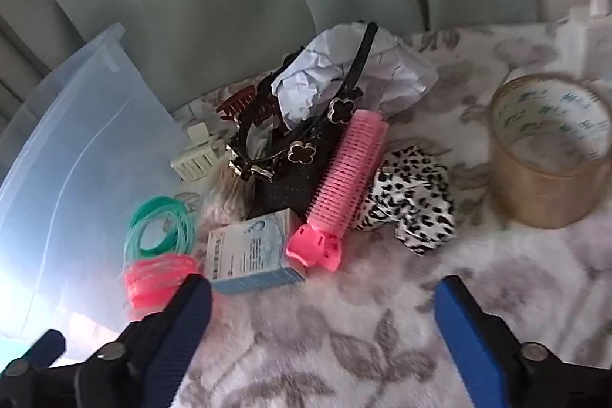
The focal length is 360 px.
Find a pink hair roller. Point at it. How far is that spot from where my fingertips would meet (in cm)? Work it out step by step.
Where the fingertips would meet: at (317, 270), depth ≈ 12.9 cm
Pink hair roller: at (342, 178), depth ≈ 21.6 cm
Forward = object depth - fingertip depth = 21.6 - 12.9 = 8.7 cm
Right of the fingertips ≈ 1.6 cm
Down from the fingertips ≈ -3.2 cm
Straight-line distance = √(forward² + right² + down²) = √(8.7² + 1.6² + (-3.2)²) = 9.4 cm
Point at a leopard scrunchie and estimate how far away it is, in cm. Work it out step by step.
Pixel: (410, 204)
Edges: (398, 240), (432, 155)
Apparent size = √((432 - 398)² + (240 - 155)²) = 92 px
Physical size ≈ 5.6 cm
Distance from the camera = focal length × physical size / apparent size = 360 × 5.6 / 92 = 21.9 cm
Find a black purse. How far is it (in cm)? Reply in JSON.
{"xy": [296, 172], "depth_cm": 23.8}
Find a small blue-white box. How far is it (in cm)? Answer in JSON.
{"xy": [254, 251], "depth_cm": 22.6}
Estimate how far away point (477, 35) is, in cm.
28.8
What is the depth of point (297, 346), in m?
0.192
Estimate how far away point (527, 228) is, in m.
0.179
